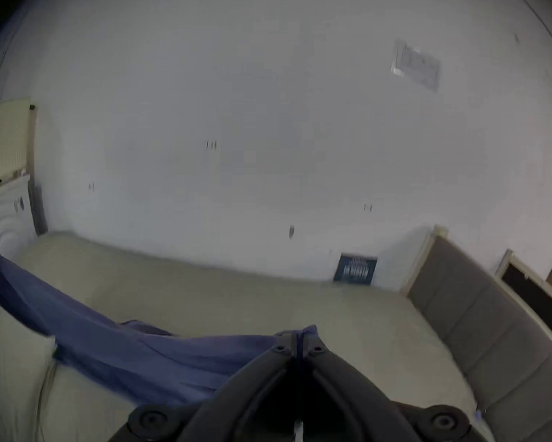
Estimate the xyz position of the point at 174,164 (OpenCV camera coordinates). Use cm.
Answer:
(-37.4, -21.3, 70.5)

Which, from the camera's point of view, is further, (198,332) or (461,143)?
(461,143)

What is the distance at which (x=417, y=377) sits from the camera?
361 millimetres

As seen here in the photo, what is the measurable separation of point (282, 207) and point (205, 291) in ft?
1.302

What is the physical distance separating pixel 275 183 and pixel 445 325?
78.3cm

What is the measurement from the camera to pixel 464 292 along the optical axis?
458 millimetres

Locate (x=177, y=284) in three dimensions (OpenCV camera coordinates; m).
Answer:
(-0.348, 0.210, 0.656)

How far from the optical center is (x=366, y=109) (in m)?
0.619

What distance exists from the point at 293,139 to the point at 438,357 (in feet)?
2.791

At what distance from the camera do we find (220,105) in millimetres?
634

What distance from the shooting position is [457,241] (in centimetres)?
77.5

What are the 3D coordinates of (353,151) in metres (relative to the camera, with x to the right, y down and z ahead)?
(0.262, -0.248, 0.675)

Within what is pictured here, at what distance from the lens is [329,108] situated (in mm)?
628

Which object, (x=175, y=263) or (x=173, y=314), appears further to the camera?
(x=175, y=263)

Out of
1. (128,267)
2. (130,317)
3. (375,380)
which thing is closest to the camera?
(375,380)

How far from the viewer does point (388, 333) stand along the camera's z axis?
539 millimetres

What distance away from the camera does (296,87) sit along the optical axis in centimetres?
60.8

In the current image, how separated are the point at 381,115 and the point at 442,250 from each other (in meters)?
0.562

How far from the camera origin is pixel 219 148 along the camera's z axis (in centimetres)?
68.7

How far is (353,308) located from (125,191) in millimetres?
1013

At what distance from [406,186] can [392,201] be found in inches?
3.36

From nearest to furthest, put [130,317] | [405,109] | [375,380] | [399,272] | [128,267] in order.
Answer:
[375,380], [130,317], [405,109], [128,267], [399,272]

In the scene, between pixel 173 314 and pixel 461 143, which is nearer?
pixel 173 314
